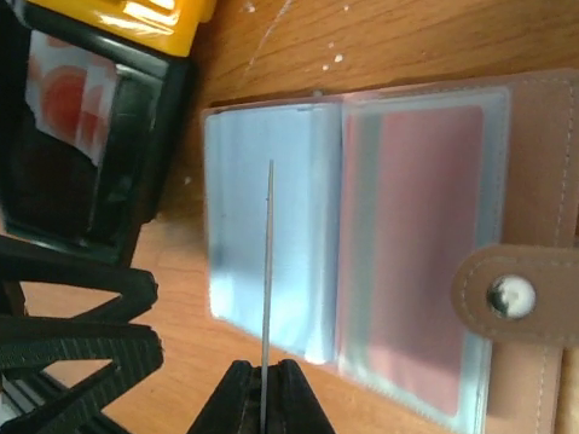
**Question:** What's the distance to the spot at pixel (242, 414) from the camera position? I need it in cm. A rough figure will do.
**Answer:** approximately 7cm

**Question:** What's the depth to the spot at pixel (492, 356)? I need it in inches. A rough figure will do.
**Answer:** approximately 5in

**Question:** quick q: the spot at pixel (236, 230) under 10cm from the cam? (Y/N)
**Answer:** N

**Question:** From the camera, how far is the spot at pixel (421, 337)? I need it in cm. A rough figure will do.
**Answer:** approximately 15cm

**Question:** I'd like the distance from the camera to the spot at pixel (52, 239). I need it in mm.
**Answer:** approximately 238mm

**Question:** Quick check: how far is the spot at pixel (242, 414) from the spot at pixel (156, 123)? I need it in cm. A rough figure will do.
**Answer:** approximately 17cm

